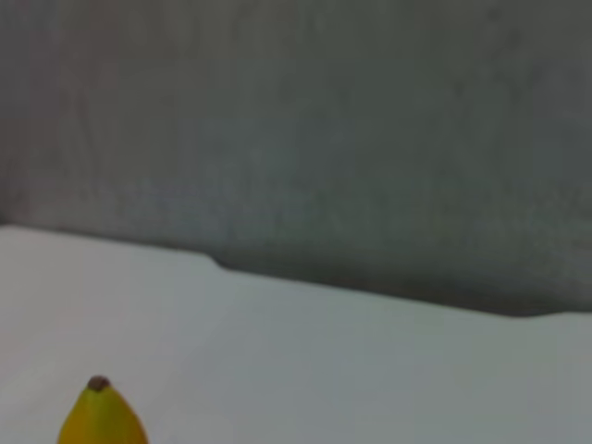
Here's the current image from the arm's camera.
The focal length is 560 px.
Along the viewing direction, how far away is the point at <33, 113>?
684 millimetres.
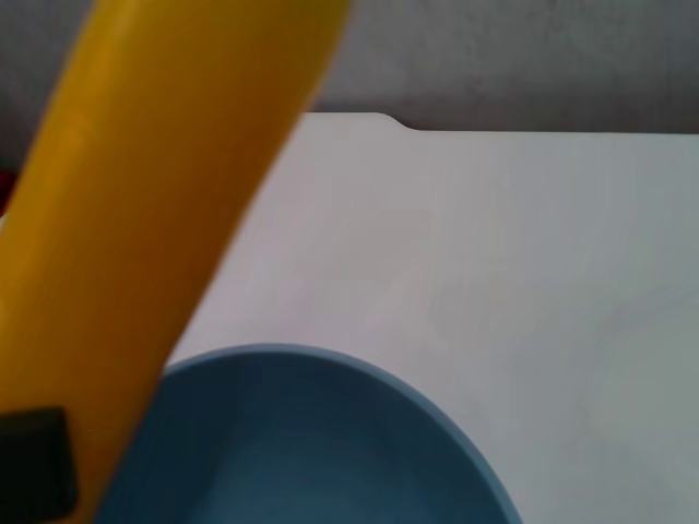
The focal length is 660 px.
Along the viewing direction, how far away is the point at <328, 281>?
460 millimetres.
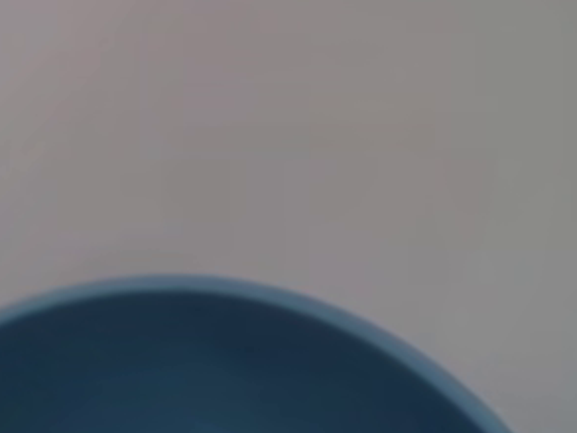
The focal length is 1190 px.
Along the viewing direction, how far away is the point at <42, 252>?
379 millimetres.
